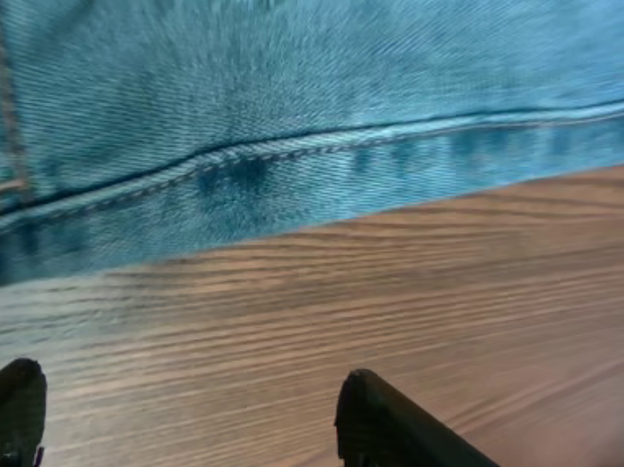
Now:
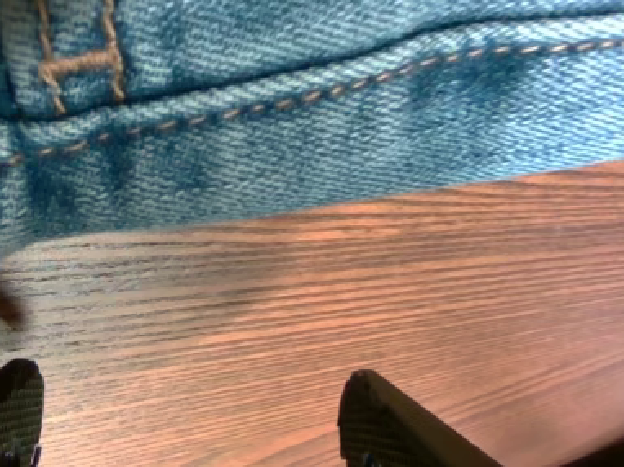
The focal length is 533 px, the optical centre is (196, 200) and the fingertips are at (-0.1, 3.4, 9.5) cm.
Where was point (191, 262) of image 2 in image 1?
[116, 313]
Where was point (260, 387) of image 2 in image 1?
[197, 425]
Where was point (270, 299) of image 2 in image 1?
[187, 342]
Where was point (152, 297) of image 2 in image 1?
[88, 344]
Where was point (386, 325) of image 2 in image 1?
[298, 363]
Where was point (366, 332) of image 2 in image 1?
[282, 370]
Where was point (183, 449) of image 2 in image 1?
out of view
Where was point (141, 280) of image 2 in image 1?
[78, 329]
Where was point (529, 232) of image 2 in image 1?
[398, 276]
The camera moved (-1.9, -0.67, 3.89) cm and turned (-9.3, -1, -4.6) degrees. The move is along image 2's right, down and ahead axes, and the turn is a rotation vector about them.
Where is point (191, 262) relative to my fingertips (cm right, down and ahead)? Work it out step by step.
In image 1: (116, 313)
Lens distortion: small
With the camera's turn undone = (116, 313) rotated by (9.3, 1, 4.6) degrees = (122, 219)
Parallax in x = 122 - 191 = -69 px
Pixels from centre = 122 - 196 = -74 px
Depth = (focal length · move right - pixels from centre · move ahead) / parallax = (533 · (-1.9) - (-74) · 3.89) / (-69) = (-1012.7 - (-287.86)) / (-69) = -724.84 / (-69) = 10.5 cm
Right of the camera = (x - centre x) · depth / focal length = (191 - 196) · 10.5 / 533 = -0.1 cm
Down from the camera = (y - centre y) · depth / focal length = (262 - 200) · 10.5 / 533 = 1.2 cm
Offset = (right, down, depth) - fingertips = (-0.1, 1.2, 10.5) - (-0.1, 3.4, 9.5) = (0.0, -2.2, 1.0) cm
Between the fingers? no
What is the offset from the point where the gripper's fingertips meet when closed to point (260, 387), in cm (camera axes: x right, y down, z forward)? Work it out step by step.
In image 1: (197, 425)
Lens distortion: small
With the camera's turn undone = (197, 425) rotated by (9.3, 1, 4.6) degrees = (192, 329)
Parallax in x = 192 - 260 = -68 px
Pixels from centre = 192 - 196 = -4 px
Depth = (focal length · move right - pixels from centre · move ahead) / parallax = (533 · (-1.9) - (-4) · 3.89) / (-68) = (-1012.7 - (-15.56)) / (-68) = -997.14 / (-68) = 14.7 cm
Right of the camera = (x - centre x) · depth / focal length = (260 - 196) · 14.7 / 533 = 1.8 cm
Down from the camera = (y - centre y) · depth / focal length = (387 - 200) · 14.7 / 533 = 5.2 cm
Offset = (right, down, depth) - fingertips = (1.8, 5.2, 14.7) - (-0.1, 3.4, 9.5) = (1.9, 1.8, 5.2) cm
Between the fingers? no
